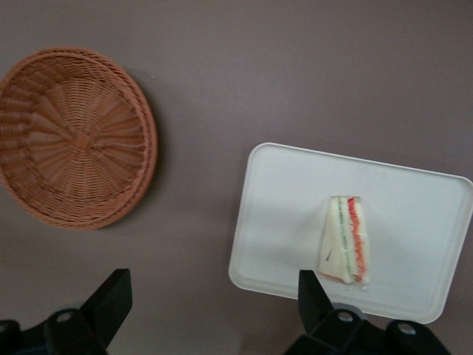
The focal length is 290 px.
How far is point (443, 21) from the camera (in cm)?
44.1
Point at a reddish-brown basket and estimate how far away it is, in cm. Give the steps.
Position in the image: (79, 140)
Edge pixels: (78, 48), (78, 229)
Apparent size = 229 - 48 = 181 px
Physical size ~ 28.8 cm
Distance = focal length * physical size / apparent size = 290 * 28.8 / 181 = 46.1 cm
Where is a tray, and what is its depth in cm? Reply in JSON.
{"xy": [417, 210], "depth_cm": 48.0}
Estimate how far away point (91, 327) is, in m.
0.110
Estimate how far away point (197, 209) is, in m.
0.512
